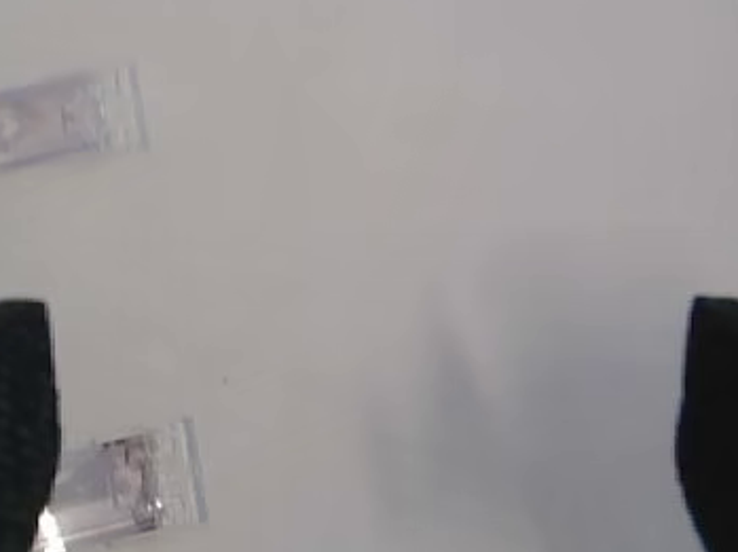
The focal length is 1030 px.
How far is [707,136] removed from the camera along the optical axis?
43.2 centimetres

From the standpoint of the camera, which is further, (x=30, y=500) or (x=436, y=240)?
(x=436, y=240)

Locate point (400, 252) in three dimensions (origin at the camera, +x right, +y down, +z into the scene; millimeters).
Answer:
(13, -10, 421)

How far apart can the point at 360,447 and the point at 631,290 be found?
0.125 meters

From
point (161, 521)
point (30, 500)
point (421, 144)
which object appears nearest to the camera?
point (30, 500)

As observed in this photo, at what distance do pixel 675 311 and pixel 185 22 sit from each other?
23.7 cm

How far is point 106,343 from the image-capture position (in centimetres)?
41.2

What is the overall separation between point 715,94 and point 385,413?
19.4 centimetres

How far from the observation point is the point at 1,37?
0.431m

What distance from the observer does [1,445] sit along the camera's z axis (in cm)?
10.8

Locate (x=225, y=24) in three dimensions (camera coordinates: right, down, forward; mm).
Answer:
(-62, -108, 435)

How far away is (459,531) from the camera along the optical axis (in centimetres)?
40.3

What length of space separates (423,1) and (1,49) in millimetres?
181

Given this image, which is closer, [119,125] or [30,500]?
[30,500]

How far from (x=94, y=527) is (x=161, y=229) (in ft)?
0.376

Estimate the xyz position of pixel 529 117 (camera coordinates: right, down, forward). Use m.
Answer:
(0.068, -0.067, 0.432)

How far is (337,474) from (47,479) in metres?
0.289

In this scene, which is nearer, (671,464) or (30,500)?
(30,500)

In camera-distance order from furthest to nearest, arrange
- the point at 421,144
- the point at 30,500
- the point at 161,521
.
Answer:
the point at 421,144, the point at 161,521, the point at 30,500

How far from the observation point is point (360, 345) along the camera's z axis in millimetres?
414

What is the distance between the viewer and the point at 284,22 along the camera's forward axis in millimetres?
436

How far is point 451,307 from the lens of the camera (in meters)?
0.418

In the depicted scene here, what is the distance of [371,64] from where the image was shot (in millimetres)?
434
